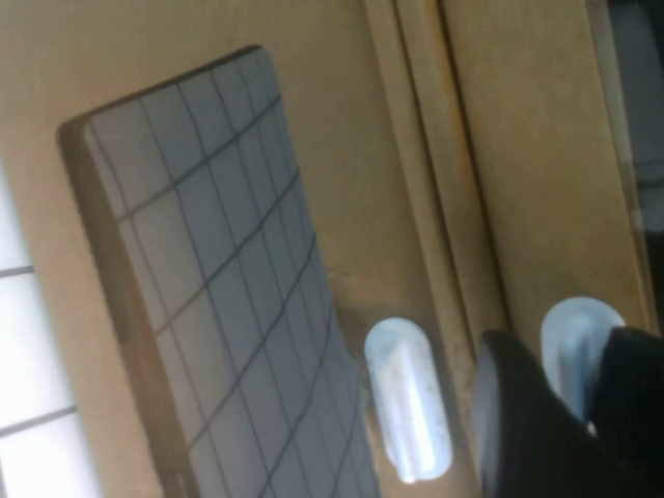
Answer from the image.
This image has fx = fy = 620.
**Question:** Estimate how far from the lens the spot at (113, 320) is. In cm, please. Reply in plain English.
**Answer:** From the viewpoint of this photo, the spot at (113, 320) is 19.5 centimetres away.

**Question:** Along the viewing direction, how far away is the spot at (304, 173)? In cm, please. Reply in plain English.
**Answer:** From the viewpoint of this photo, the spot at (304, 173) is 14.8 centimetres away.

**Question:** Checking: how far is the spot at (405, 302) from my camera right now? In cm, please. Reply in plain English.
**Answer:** The spot at (405, 302) appears at a camera distance of 14.3 centimetres.

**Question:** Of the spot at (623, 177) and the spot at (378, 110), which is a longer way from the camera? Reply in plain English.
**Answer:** For the spot at (623, 177) versus the spot at (378, 110), the deeper object is the spot at (378, 110).

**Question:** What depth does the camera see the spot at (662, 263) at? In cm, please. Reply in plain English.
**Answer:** From the viewpoint of this photo, the spot at (662, 263) is 11.8 centimetres away.

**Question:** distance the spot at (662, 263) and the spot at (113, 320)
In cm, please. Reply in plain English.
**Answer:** distance from the spot at (662, 263) to the spot at (113, 320) is roughly 15.1 centimetres

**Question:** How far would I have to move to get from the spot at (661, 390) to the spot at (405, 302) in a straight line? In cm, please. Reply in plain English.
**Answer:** The 3D distance between the spot at (661, 390) and the spot at (405, 302) comes to 5.7 centimetres.

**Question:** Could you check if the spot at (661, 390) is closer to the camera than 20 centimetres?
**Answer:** Yes.

